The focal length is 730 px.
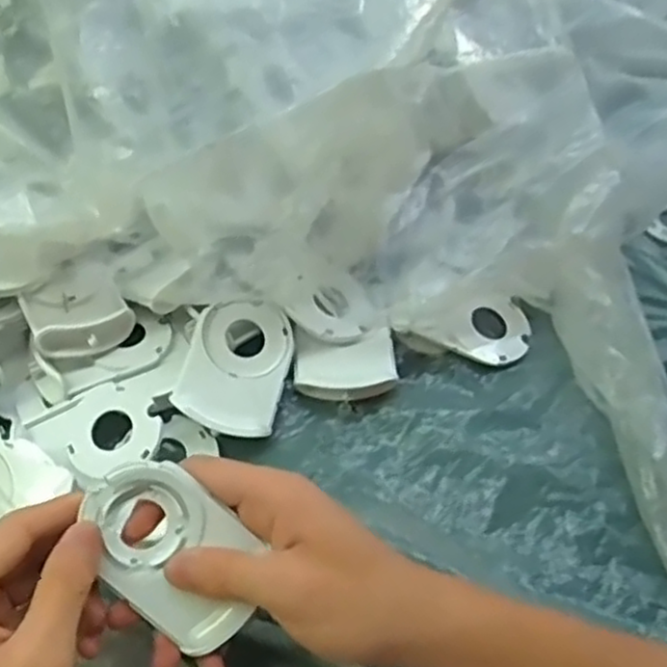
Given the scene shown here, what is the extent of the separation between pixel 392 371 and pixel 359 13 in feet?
0.635

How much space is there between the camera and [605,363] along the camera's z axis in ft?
1.386

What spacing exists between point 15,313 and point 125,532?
0.165 meters

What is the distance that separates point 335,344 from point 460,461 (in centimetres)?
9.6

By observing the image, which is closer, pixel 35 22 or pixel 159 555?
pixel 159 555

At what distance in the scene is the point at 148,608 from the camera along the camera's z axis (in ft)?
0.971

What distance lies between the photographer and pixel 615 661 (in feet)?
0.959

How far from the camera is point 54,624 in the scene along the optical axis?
0.254m

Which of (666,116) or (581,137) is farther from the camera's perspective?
(666,116)

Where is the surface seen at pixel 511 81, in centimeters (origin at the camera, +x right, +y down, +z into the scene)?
(12.2, -17.5, 54.5)

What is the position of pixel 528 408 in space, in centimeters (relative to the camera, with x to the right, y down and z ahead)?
(11.0, 4.4, 43.7)

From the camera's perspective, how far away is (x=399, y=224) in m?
0.455

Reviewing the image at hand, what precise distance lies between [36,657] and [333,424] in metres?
0.214

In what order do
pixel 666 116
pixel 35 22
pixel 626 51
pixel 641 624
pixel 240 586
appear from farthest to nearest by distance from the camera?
pixel 626 51, pixel 666 116, pixel 35 22, pixel 641 624, pixel 240 586

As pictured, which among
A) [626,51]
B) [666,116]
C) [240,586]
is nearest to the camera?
[240,586]

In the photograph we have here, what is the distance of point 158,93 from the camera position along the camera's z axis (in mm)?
452

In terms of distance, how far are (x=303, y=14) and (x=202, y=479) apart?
0.264m

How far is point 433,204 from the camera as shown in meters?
0.479

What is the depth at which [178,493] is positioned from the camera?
0.999 ft

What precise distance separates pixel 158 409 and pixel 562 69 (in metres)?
0.341

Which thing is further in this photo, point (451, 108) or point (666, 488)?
point (451, 108)

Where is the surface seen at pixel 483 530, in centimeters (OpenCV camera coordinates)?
(7.6, 10.3, 39.1)

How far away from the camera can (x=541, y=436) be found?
0.428 meters
